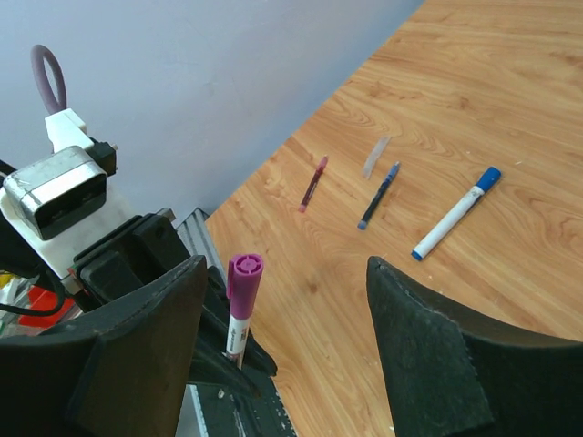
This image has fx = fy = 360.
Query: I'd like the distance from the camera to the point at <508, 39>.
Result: 54 cm
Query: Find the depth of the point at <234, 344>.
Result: 19 cm
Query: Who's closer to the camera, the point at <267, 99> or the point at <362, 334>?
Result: the point at <362, 334>
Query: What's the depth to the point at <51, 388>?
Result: 5 cm
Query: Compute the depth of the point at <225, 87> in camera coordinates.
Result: 71 cm
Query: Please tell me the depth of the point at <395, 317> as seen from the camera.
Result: 11 cm
